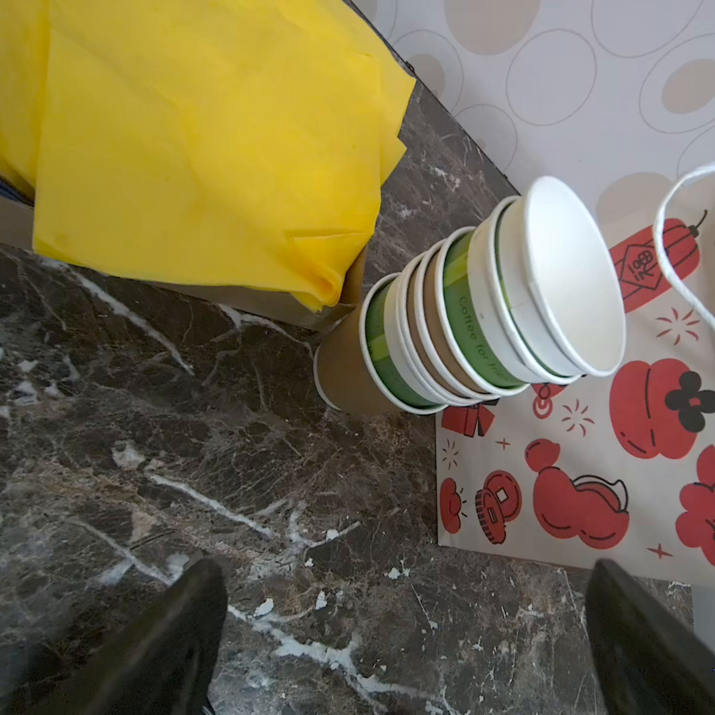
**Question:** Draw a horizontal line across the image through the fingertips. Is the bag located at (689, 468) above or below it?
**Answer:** above

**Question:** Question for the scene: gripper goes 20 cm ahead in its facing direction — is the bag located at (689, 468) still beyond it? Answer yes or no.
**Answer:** no

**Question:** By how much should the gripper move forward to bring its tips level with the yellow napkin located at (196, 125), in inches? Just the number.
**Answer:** 8.1

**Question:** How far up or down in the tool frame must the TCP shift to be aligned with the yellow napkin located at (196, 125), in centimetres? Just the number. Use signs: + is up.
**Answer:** 9.6

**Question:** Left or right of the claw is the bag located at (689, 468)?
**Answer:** right

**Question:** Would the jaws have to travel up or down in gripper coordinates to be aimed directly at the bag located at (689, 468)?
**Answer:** down

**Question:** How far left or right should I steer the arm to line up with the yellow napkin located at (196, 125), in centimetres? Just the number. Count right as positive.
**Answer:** -12.2

